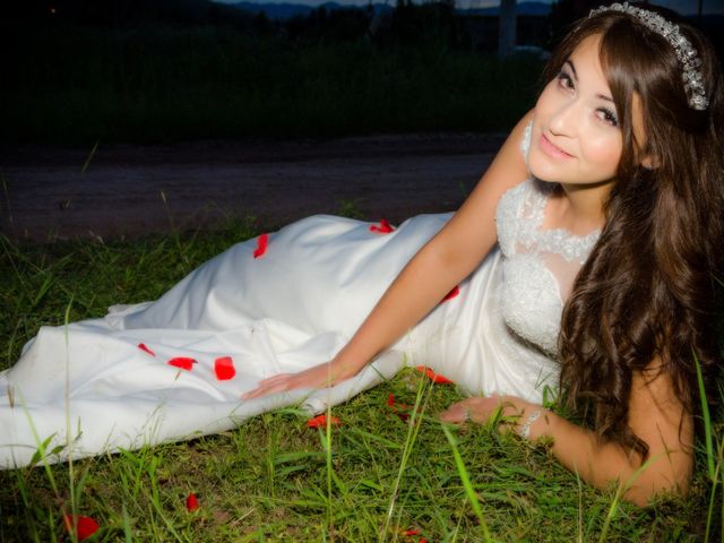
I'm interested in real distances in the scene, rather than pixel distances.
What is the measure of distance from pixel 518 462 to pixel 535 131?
101 cm

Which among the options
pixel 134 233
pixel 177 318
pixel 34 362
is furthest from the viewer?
pixel 134 233

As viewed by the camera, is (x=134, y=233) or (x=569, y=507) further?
(x=134, y=233)

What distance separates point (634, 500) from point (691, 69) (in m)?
1.17

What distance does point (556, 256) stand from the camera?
2.55 metres

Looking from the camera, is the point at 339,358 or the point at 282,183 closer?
the point at 339,358

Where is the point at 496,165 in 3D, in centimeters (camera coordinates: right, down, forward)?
(45, -35, 275)

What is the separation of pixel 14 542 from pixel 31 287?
1926 millimetres

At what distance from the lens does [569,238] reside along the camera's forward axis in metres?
2.54

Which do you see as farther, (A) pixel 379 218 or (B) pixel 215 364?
(A) pixel 379 218

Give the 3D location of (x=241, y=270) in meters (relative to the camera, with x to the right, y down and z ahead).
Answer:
(-0.47, 0.00, 3.19)

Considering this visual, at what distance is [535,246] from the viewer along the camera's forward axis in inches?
104

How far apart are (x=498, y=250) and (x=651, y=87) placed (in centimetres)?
110

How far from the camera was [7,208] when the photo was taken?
551 centimetres

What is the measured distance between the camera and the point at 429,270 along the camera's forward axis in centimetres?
269

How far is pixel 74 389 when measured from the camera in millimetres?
2535

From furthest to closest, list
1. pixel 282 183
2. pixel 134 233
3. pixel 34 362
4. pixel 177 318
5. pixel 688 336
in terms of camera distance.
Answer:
pixel 282 183
pixel 134 233
pixel 177 318
pixel 34 362
pixel 688 336

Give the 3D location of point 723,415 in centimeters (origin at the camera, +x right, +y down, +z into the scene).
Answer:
(124, 49, 282)

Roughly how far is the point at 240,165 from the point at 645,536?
547cm

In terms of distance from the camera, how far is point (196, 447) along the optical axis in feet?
8.46

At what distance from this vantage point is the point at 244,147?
793cm

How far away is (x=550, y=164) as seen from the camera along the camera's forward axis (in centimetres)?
220

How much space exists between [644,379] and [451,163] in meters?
5.59
